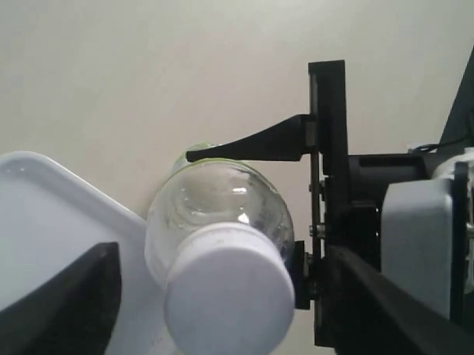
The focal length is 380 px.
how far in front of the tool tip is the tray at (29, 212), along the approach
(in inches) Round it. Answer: 6 inches from the fingertips.
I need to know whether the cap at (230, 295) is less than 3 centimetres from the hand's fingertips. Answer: yes
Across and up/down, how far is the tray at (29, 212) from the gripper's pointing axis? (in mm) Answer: It's 148 millimetres left and 62 millimetres down.
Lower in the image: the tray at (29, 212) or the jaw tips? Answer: The jaw tips are lower in the image.
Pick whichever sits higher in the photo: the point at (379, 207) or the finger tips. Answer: The point at (379, 207) is higher in the photo.
